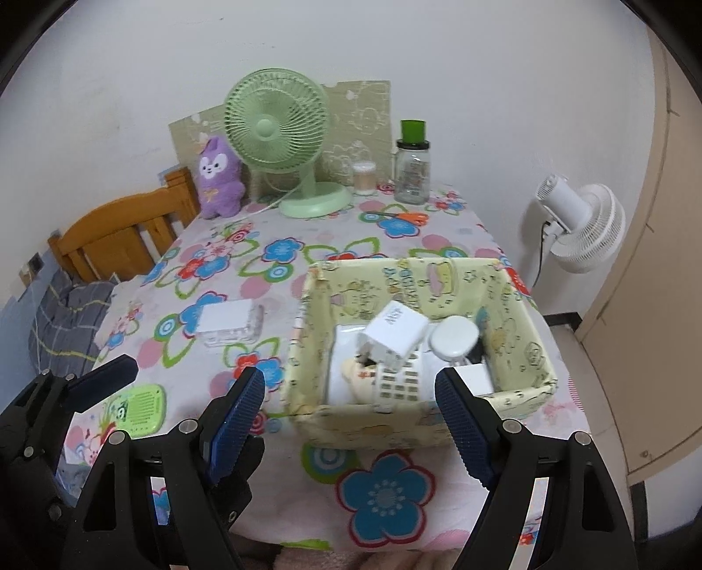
- The white box at x=395, y=331 width?
- approximately 46 mm
- Which one is farther, camera-wise: the green desk fan or the purple plush?
- the purple plush
- Which one's nearer, the yellow patterned basket or the white box at x=395, y=331?
- the white box
